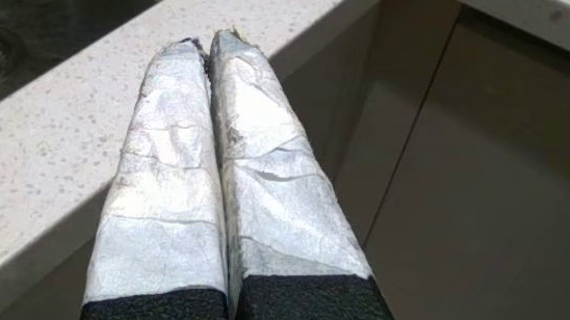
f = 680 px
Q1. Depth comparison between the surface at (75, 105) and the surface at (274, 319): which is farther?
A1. the surface at (75, 105)

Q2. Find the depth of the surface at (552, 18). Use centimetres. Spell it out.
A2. fifty-nine centimetres

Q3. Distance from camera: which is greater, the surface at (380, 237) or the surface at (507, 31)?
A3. the surface at (380, 237)

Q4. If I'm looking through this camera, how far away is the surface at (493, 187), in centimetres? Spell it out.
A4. seventy-five centimetres

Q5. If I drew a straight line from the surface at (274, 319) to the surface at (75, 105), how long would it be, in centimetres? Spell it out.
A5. thirty-seven centimetres

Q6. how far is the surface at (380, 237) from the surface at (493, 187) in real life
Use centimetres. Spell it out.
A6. twenty centimetres

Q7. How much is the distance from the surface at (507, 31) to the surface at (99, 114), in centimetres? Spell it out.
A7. thirty-eight centimetres

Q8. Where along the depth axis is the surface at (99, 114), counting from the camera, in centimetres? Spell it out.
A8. forty-two centimetres

